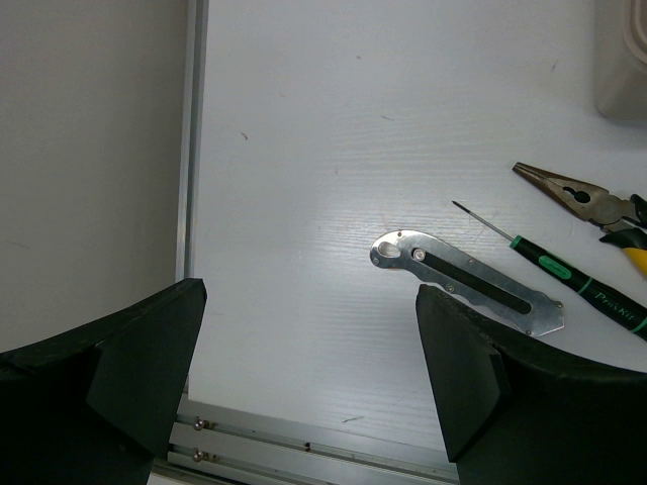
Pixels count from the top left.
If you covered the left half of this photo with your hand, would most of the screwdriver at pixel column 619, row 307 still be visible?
yes

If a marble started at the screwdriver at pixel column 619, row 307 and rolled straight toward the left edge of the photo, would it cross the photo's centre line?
yes

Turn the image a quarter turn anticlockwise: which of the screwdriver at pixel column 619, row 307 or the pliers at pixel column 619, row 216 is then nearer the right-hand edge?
the screwdriver

